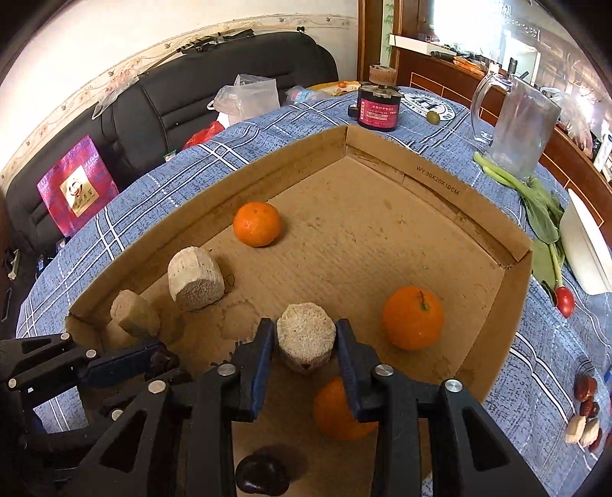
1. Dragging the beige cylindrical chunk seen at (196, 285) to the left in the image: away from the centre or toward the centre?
Away from the centre.
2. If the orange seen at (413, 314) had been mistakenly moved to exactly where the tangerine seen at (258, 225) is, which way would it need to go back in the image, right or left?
Right.
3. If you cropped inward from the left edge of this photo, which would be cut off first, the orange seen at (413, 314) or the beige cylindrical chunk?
The beige cylindrical chunk.
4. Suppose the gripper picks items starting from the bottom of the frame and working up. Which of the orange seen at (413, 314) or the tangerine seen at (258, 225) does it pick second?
The tangerine.
